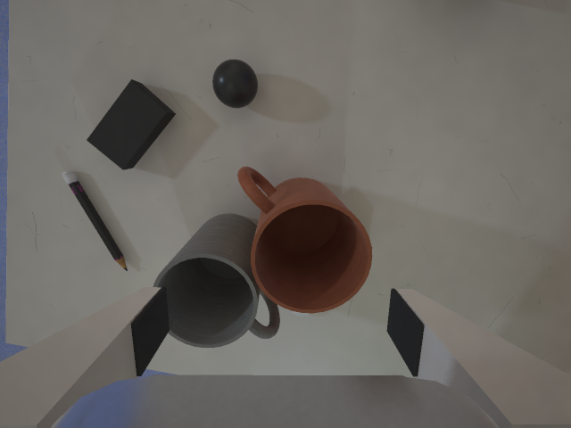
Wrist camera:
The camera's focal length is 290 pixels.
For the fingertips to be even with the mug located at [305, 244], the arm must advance 20.7 cm.
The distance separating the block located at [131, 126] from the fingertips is 24.1 cm.
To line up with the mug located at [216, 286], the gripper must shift left.
